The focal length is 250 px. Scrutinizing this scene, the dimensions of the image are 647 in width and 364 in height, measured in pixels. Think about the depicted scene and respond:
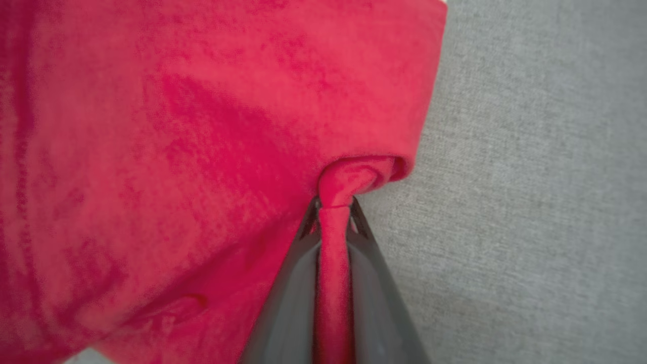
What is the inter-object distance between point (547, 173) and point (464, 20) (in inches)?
3.21

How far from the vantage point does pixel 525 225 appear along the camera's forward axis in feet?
0.327

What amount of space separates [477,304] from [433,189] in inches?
1.86

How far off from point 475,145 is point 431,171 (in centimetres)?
2.3

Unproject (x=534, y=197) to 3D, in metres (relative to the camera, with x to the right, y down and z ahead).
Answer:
(0.088, 0.007, 0.101)

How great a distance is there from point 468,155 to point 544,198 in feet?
0.117

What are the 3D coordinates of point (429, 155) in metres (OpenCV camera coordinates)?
(0.045, -0.011, 0.106)

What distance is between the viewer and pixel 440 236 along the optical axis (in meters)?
0.100

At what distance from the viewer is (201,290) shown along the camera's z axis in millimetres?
95

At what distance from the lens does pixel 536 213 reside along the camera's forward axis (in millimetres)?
100

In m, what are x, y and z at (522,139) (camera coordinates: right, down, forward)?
(0.086, -0.018, 0.106)

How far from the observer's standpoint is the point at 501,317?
0.310 feet

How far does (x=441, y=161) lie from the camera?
105mm

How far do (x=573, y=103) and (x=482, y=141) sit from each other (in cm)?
4.9

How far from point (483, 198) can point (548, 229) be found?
0.095 ft

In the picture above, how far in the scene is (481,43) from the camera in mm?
116

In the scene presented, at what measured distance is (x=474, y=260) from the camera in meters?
0.098

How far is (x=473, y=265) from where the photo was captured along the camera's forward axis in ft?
0.321
